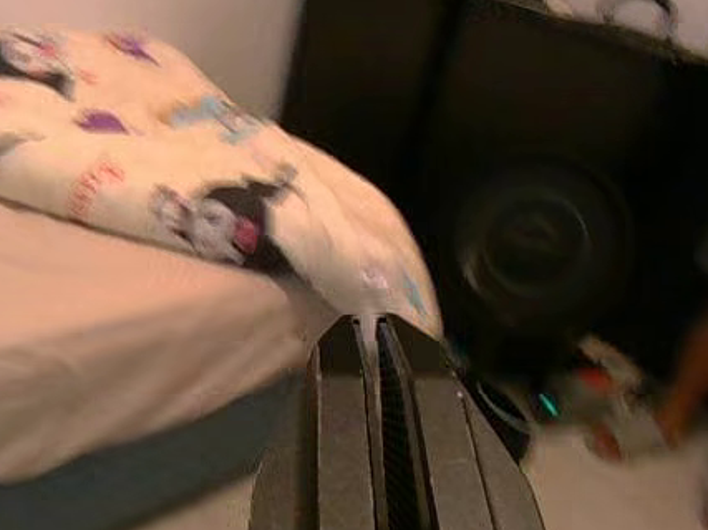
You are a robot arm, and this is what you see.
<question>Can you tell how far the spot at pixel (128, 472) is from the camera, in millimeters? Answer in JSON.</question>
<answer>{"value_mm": 925}</answer>
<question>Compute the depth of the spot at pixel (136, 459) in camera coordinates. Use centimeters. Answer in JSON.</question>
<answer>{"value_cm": 92.2}</answer>
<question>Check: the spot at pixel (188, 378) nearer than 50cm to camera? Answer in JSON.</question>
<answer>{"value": false}</answer>
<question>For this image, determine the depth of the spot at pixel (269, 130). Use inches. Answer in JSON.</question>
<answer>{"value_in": 41.3}</answer>
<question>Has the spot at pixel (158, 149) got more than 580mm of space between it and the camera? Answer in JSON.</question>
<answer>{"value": true}</answer>
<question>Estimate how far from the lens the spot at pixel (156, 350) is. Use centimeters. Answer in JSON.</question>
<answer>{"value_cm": 82.4}</answer>
